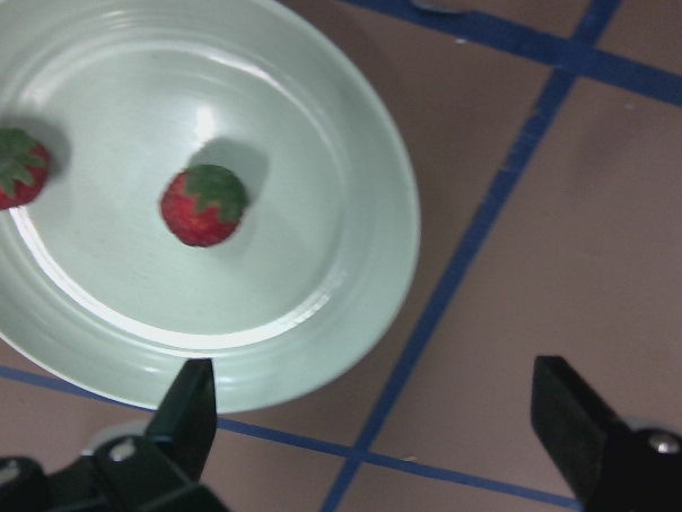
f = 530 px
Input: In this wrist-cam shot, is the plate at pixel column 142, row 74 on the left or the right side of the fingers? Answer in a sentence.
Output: To line up with the plate at pixel column 142, row 74, the gripper must shift left.
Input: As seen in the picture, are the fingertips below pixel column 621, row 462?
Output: No.
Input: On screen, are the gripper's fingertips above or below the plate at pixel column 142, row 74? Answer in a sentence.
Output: In the picture, the gripper's fingertips are below the plate at pixel column 142, row 74.
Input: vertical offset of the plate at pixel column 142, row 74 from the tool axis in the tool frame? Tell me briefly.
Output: Move 9.0 cm up.
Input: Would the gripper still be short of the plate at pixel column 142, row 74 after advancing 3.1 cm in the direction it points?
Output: Yes
